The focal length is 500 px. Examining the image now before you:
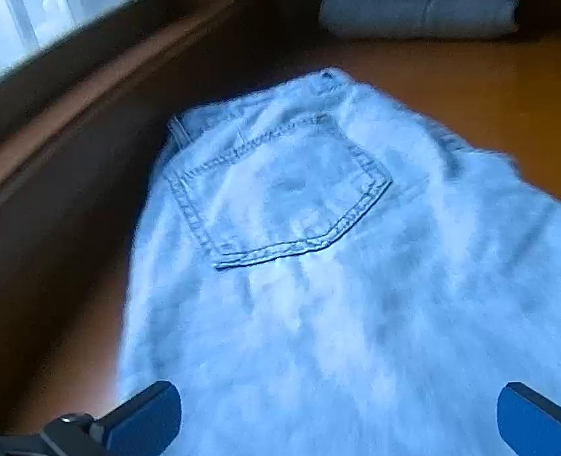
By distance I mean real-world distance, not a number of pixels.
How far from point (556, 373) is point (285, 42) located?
617mm

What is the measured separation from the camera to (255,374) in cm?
21.7

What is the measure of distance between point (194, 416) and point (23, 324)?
169 mm

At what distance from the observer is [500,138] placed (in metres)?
0.356

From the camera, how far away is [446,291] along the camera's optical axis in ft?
0.716

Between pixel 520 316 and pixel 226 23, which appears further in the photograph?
pixel 226 23

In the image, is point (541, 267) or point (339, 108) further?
point (339, 108)

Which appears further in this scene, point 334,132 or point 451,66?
point 451,66

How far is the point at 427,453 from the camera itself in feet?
0.540

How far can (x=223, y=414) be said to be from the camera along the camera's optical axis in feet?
0.675

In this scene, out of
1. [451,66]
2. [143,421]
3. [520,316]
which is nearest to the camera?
[143,421]

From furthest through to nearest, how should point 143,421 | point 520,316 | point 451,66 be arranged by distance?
1. point 451,66
2. point 520,316
3. point 143,421

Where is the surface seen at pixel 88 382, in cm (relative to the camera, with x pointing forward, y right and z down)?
(25.2, -10.9, 8.4)

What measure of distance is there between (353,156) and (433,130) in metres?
0.057

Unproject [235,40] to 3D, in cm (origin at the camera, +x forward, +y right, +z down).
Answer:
(56.6, -5.8, -22.6)

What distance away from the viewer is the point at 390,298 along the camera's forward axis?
0.739 ft

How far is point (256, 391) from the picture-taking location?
0.688ft

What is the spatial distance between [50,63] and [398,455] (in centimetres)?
46.6

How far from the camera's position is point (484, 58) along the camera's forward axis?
496 mm

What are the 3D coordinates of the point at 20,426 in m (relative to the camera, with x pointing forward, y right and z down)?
(0.240, -0.154, 0.110)

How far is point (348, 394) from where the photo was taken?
0.640 ft

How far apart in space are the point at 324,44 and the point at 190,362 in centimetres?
52.6

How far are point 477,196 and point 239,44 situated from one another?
1.370ft
